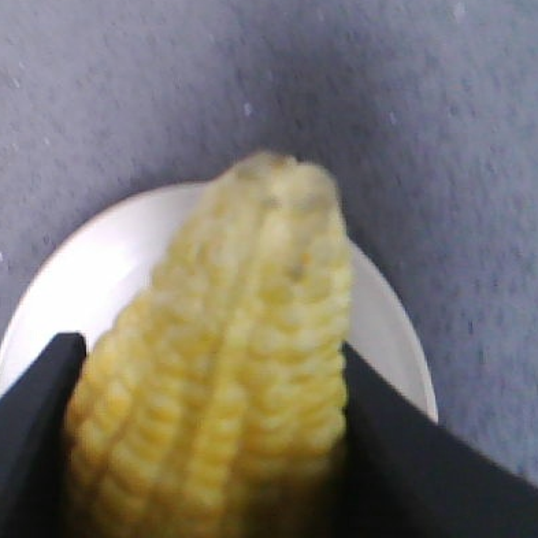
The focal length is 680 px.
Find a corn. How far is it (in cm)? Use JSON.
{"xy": [207, 423], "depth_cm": 8.3}
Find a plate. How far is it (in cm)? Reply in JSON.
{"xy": [103, 264], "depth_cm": 32.7}
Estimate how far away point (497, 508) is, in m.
0.066
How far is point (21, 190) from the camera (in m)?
0.379
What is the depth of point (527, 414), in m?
0.270
